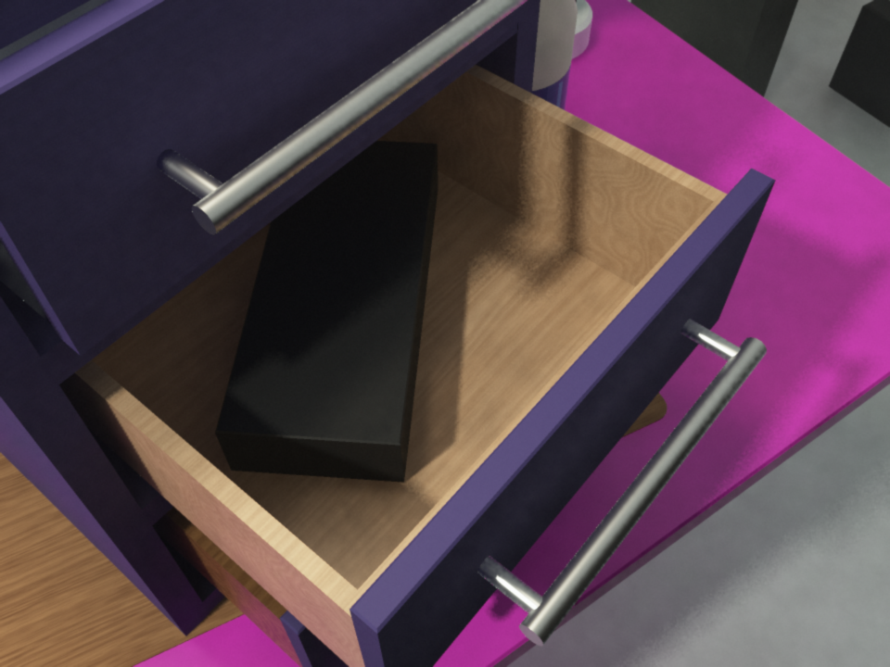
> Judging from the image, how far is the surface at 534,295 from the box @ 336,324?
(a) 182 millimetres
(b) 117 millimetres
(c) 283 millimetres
b
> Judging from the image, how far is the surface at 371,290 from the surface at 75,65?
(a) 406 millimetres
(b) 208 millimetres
b
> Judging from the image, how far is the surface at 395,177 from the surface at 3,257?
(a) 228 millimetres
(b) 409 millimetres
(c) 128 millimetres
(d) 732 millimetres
a
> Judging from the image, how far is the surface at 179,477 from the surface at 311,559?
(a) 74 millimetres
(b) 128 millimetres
a
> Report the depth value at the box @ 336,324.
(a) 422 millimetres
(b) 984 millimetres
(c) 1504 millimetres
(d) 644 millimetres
a
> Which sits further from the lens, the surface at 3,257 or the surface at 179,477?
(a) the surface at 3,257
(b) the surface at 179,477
b
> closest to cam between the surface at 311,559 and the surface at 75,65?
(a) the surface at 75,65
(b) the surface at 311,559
a
